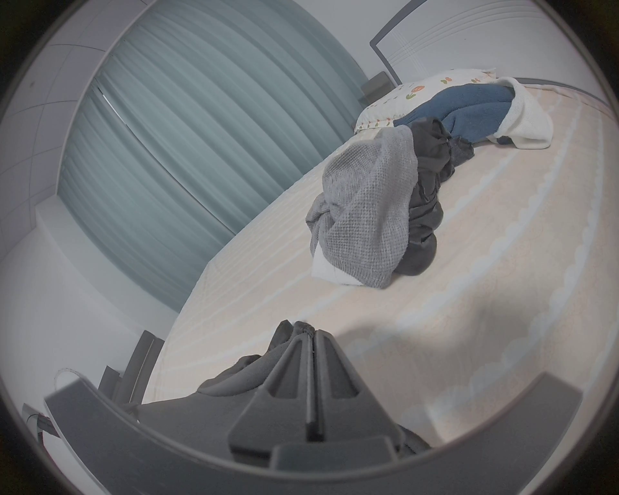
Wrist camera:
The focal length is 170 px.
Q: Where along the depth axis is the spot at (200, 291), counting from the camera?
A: The distance from the camera to the spot at (200, 291) is 0.82 m.
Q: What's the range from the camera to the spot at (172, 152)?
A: The depth of the spot at (172, 152) is 1.00 m.
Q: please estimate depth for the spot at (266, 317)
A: By my estimate, the spot at (266, 317) is 0.28 m from the camera.
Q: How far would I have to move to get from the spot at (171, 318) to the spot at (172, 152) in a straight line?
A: Measured point to point, the spot at (171, 318) and the spot at (172, 152) are 2.09 m apart.
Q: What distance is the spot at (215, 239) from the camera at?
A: The depth of the spot at (215, 239) is 1.47 m.
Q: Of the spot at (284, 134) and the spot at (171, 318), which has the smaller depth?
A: In the depth comparison of the spot at (284, 134) and the spot at (171, 318), the closer one is the spot at (284, 134).
